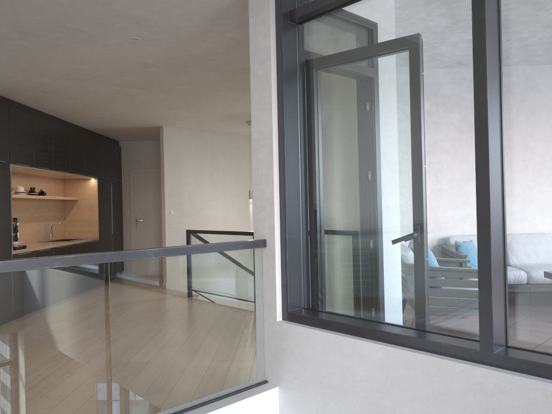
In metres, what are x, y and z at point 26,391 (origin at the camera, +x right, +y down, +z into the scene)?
(-1.07, 0.79, 2.05)

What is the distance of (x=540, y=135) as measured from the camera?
199 cm

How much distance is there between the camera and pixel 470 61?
86.7 inches

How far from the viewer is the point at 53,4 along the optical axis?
3225 mm

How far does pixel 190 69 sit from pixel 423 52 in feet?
9.65

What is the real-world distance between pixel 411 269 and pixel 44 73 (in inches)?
165

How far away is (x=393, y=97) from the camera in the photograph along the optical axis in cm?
251

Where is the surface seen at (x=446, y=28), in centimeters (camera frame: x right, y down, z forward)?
(81, -85, 229)

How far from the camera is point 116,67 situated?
4.65 meters

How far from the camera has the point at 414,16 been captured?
2407 mm

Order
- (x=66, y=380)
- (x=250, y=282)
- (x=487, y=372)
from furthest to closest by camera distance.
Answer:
(x=250, y=282) → (x=66, y=380) → (x=487, y=372)

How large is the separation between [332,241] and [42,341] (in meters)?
1.58

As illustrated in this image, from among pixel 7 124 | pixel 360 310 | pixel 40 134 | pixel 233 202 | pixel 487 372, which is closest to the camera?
pixel 487 372

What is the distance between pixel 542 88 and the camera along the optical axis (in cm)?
198

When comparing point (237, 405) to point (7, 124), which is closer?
point (237, 405)

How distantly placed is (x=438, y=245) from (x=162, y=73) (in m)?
3.59

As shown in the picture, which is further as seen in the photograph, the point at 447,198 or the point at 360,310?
the point at 360,310

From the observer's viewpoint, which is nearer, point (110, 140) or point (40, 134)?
point (40, 134)

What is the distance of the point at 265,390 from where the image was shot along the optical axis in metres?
2.87

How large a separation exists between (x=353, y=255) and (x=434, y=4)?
136 centimetres

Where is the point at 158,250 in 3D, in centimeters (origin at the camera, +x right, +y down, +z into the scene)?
(-61, 23, 247)

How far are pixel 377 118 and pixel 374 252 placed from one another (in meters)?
0.72

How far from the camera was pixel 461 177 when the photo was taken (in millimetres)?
2241
